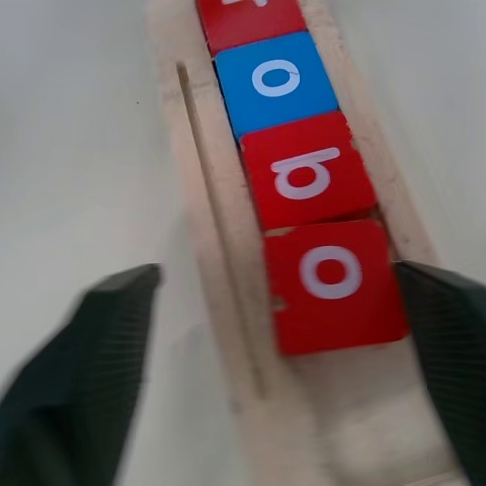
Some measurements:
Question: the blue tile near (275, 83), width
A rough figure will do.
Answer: 3 cm

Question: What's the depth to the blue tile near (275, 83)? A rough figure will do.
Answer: 12 cm

